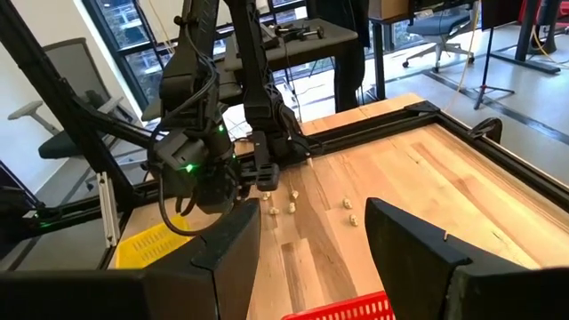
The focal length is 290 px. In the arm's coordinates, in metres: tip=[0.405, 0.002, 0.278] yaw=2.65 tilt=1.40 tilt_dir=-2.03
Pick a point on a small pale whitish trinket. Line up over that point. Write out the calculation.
Small pale whitish trinket: at (354, 223)
Going straight down, the gripper lands: below the image
Error right in the image ≈ 0.036 m
Error up in the image ≈ 0.266 m
Image right, in the arm's axes = (cos(yaw), sin(yaw)) = (cos(2.65), sin(2.65)) = (-0.882, 0.472)
Image up, in the arm's axes = (-sin(yaw), cos(yaw)) = (-0.472, -0.882)
Move = error right × image right + error up × image up = 0.036 × (-0.882, 0.472) + 0.266 × (-0.472, -0.882) = (-0.157, -0.218) m
Target = tip + move = (0.405, 0.002) + (-0.157, -0.218) = (0.248, -0.216) m
Distance to move = √((-0.157)² + (-0.218)²) = 0.269 m
Lined up already (within 0.02 m)? 0.269 ≥ 0.02, so no
